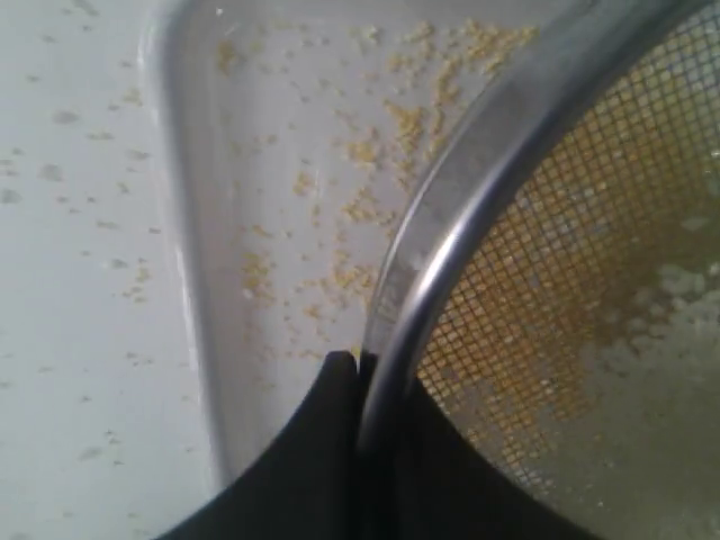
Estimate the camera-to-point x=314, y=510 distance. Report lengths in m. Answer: 0.064
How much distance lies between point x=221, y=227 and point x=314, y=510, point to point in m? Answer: 0.106
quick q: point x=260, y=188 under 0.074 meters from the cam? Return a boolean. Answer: false
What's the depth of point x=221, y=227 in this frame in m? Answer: 0.158
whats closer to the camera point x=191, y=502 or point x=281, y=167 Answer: point x=281, y=167
